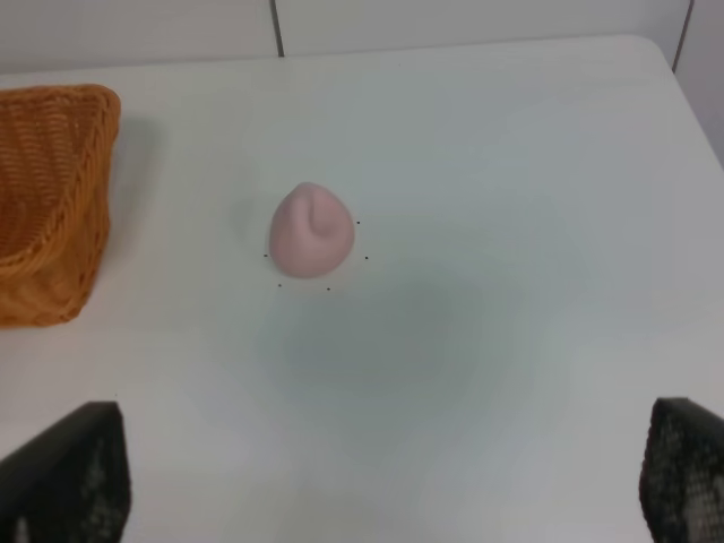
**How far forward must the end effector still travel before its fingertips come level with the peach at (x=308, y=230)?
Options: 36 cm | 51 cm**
36 cm

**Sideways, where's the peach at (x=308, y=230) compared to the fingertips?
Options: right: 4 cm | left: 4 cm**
left: 4 cm

